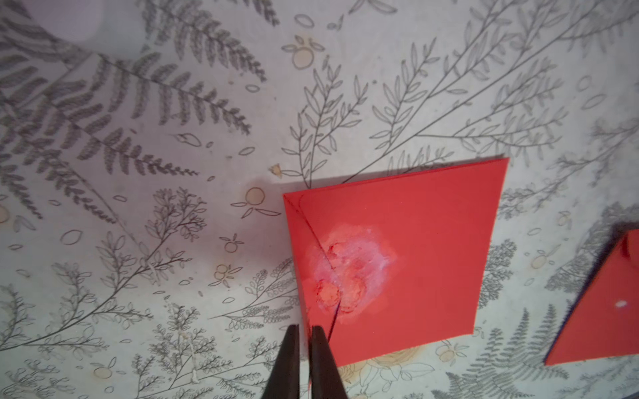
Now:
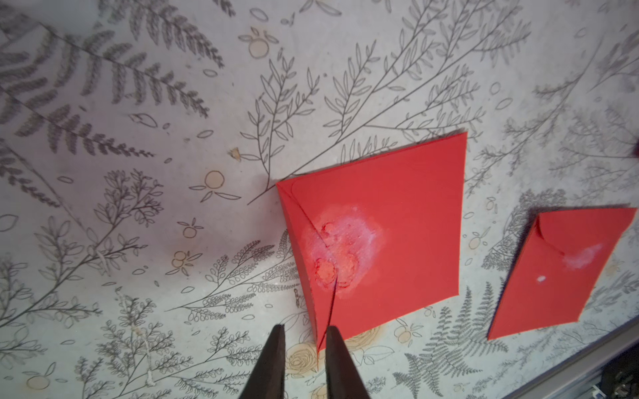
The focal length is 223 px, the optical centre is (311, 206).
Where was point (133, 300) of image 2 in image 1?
[179, 308]
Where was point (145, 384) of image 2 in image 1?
[190, 381]
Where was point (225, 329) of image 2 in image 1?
[262, 338]
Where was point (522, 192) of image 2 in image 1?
[606, 205]
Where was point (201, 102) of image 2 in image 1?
[243, 118]
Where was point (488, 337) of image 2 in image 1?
[545, 362]
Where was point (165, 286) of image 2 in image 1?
[208, 296]
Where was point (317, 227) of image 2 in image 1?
moved
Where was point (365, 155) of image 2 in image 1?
[415, 168]
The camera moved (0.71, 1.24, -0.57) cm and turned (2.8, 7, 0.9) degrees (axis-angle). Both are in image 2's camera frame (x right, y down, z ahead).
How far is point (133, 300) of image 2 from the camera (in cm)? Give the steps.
Match in image 1: (179, 308)
Lens distortion: small, but non-square pixels can throw off triangulation
Estimated depth ≈ 10.9 cm
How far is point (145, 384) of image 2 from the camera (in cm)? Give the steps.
Match in image 1: (190, 381)
Lens distortion: small, but non-square pixels can throw off triangulation
Estimated depth ≈ 12.5 cm
